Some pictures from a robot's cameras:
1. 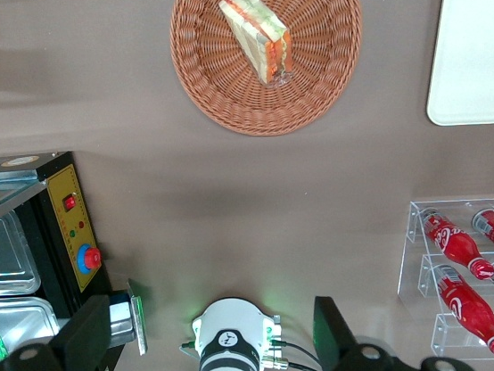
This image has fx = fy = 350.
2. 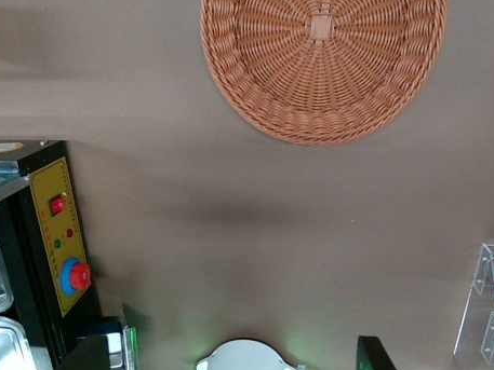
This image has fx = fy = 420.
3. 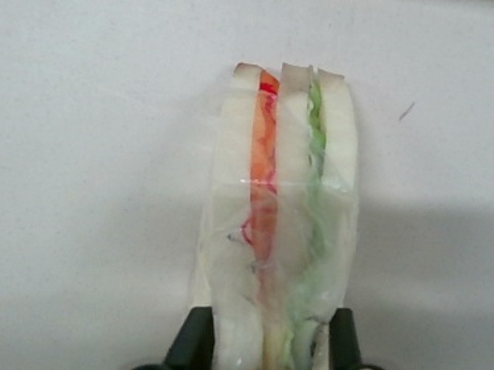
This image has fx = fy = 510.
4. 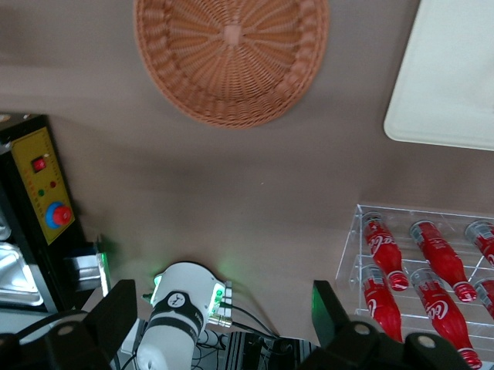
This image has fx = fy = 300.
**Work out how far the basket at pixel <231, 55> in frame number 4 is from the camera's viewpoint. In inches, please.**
19.9 inches

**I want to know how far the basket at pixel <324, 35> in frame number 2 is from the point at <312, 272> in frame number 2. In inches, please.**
14.4 inches

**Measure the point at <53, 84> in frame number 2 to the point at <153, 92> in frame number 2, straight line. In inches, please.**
5.9 inches

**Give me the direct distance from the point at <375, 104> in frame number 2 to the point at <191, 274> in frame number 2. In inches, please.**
16.1 inches

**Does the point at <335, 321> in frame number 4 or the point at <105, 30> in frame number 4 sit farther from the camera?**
the point at <105, 30> in frame number 4

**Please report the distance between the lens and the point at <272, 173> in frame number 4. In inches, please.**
24.4 inches

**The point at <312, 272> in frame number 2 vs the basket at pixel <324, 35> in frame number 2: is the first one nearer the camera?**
no

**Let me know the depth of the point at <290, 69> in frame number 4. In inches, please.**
19.8 inches

